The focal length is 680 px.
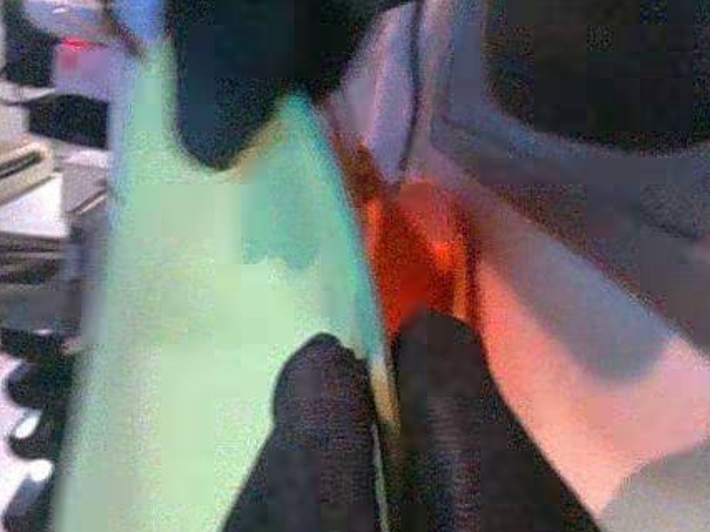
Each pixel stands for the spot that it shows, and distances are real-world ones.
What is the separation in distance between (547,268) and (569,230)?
23 mm

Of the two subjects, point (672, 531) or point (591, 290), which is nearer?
point (672, 531)

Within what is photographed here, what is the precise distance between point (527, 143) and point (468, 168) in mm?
83

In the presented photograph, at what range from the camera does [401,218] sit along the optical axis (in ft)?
1.270

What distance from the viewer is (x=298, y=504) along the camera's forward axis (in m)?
0.062

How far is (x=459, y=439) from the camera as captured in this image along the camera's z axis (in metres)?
0.067

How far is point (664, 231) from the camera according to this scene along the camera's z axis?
0.644ft

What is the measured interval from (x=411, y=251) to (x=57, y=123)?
15.15 inches

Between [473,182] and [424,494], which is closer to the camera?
[424,494]

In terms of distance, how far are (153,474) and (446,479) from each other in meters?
0.156

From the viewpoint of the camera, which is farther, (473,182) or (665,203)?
(473,182)

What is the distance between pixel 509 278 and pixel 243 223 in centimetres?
17.7

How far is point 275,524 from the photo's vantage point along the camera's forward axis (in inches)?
2.39

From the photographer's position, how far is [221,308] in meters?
0.177

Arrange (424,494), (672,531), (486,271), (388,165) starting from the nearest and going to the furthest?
(424,494), (672,531), (486,271), (388,165)

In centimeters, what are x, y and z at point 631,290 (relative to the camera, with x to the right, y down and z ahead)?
(8.3, 0.8, 20.7)

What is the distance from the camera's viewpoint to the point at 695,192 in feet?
0.613

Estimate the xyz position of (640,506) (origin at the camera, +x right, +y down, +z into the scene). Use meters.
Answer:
(0.079, 0.066, 0.184)

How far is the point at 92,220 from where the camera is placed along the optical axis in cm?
52.2

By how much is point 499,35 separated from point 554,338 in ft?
0.720

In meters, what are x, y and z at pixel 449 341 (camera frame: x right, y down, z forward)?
(0.012, 0.010, 0.084)

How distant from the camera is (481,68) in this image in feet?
1.381

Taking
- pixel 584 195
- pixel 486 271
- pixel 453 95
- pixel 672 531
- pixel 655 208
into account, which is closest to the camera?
pixel 672 531
